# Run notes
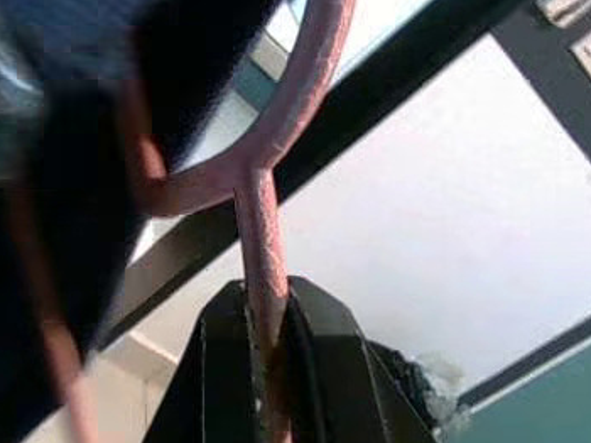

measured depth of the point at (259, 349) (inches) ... 3.6
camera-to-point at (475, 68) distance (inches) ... 43.4
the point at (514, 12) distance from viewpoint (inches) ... 41.6
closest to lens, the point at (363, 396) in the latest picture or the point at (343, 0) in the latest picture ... point at (363, 396) in the latest picture
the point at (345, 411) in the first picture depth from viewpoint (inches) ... 3.0
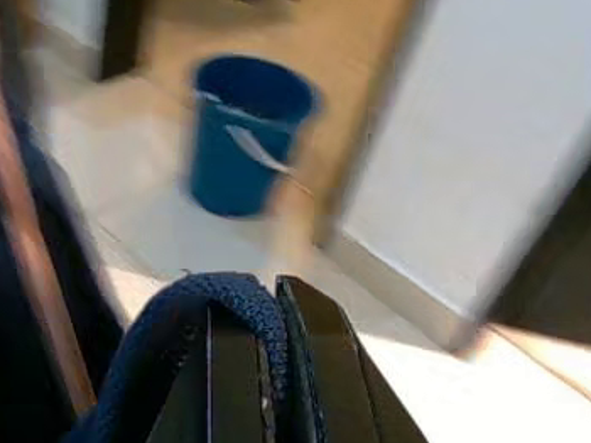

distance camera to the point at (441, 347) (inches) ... 50.2
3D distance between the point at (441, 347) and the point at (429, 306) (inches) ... 3.2
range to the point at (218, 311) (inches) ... 3.5
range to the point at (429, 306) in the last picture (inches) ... 49.4
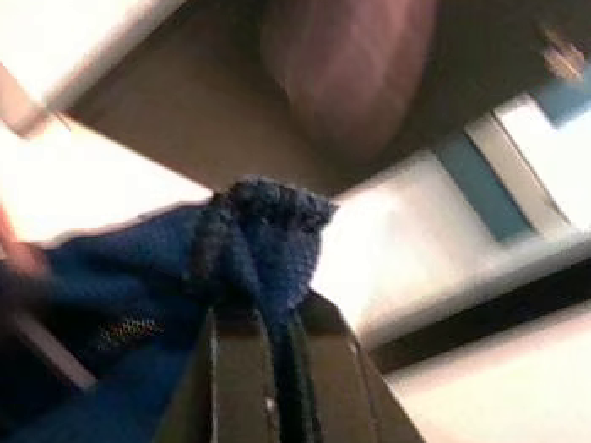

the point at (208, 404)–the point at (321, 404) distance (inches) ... 0.5
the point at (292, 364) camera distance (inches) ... 3.5
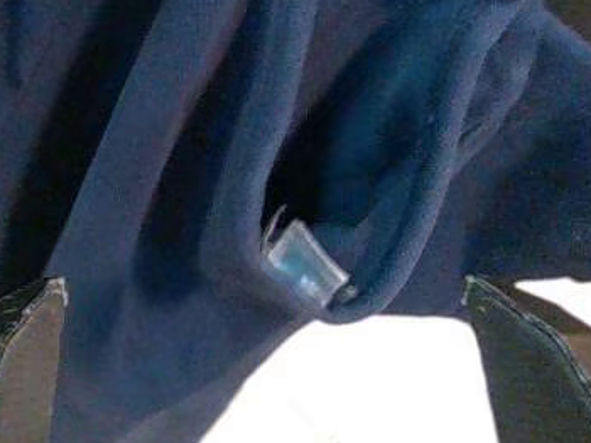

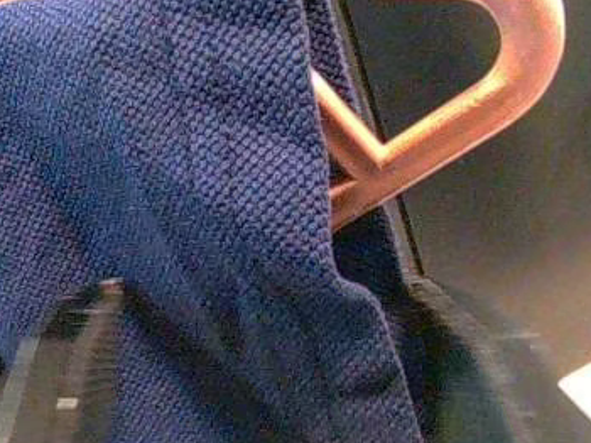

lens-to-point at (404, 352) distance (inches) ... 3.9
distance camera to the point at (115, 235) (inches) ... 3.7
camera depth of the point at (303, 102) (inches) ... 3.1
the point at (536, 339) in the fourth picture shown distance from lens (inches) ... 3.6
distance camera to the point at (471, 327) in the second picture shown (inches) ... 47.9
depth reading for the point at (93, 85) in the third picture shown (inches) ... 42.5
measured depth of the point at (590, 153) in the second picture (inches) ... 39.7
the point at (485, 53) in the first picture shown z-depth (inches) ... 42.9
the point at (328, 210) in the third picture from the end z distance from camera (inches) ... 4.6
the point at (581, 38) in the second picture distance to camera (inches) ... 37.9
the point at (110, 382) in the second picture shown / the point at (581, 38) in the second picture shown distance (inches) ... 39.0
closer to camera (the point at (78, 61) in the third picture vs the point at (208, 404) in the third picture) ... point at (208, 404) in the third picture
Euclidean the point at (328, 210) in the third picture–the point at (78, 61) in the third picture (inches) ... 39.9
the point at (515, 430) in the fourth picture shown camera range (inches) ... 4.1
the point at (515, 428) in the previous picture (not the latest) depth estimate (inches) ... 4.1
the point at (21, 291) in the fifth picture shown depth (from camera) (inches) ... 3.9
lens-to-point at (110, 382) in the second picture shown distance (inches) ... 4.0
